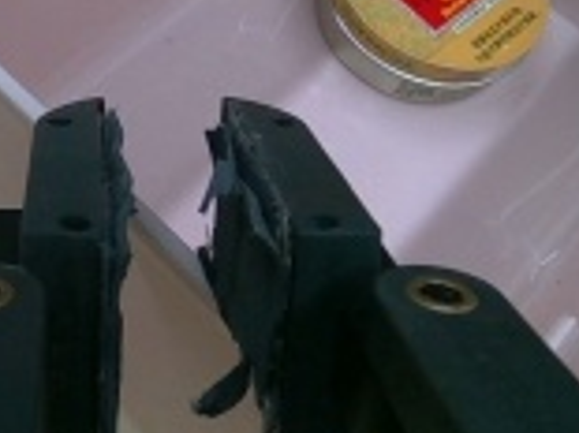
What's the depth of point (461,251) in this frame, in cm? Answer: About 26.5 centimetres.
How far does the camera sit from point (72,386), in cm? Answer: About 7.8 centimetres.
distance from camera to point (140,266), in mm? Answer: About 103 millimetres.
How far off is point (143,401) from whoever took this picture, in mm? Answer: About 195 millimetres.
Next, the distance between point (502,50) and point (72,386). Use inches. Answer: About 8.6 inches.
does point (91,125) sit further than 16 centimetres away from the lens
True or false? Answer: False.
